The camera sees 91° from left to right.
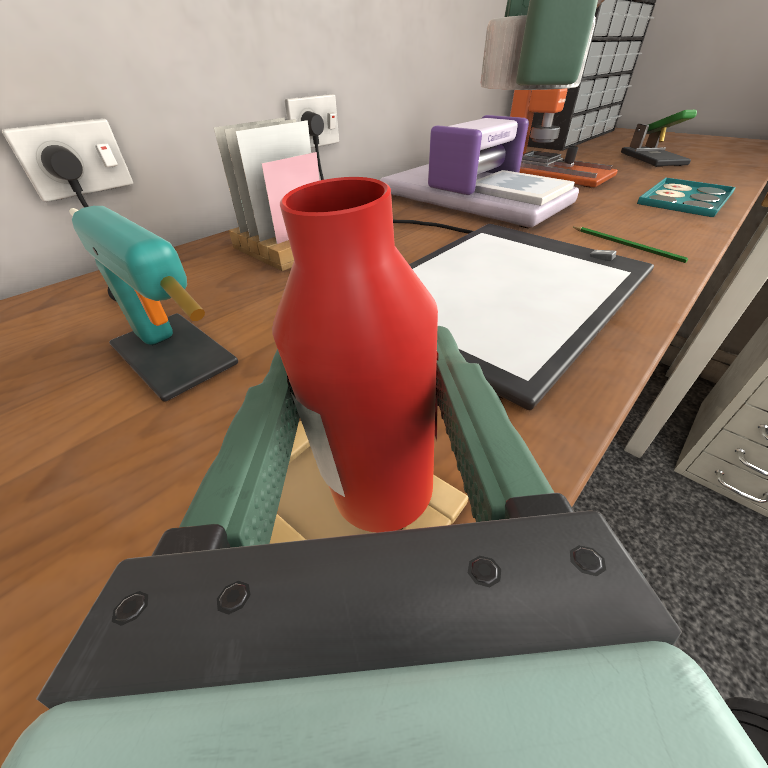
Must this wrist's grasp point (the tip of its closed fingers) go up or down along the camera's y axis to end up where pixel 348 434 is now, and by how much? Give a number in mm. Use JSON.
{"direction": "down", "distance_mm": 31}

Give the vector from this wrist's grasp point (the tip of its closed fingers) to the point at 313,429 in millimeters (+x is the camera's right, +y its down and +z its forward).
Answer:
(-15, 30, -42)

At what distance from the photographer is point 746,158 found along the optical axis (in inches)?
35.39

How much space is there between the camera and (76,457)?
0.265 metres

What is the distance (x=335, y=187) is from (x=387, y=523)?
0.130 meters

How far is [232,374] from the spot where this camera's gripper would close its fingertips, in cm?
20.6

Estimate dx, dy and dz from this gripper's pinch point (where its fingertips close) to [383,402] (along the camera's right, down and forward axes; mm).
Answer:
(8, 20, -57)

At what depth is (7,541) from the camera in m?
0.220

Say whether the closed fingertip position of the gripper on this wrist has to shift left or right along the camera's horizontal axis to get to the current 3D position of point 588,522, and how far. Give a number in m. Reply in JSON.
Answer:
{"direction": "right", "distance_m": 0.041}

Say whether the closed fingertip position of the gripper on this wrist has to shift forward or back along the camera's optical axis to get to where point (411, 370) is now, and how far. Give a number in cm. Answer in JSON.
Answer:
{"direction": "back", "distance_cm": 5.9}

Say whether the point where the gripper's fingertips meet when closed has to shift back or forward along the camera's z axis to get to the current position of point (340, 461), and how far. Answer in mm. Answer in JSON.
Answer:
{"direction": "back", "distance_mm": 34}

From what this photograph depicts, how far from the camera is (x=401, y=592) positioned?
53 mm

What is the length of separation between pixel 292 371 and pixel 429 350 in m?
0.041

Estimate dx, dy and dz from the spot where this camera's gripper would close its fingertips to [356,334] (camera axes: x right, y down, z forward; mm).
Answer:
(1, 2, -70)

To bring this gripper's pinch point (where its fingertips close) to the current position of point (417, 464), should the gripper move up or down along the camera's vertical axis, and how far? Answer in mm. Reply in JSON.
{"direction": "down", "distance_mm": 46}

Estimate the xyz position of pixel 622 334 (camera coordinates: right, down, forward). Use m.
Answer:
(0.232, -0.048, 0.364)

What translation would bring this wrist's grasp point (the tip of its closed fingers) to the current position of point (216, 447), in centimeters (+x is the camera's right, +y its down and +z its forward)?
(-11.2, 6.1, 10.2)

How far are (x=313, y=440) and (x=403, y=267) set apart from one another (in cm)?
6.7

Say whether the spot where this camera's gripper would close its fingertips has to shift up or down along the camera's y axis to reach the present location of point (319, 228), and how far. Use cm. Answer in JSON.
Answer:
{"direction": "up", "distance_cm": 2.1}

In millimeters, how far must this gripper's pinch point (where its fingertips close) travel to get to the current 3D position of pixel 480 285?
293
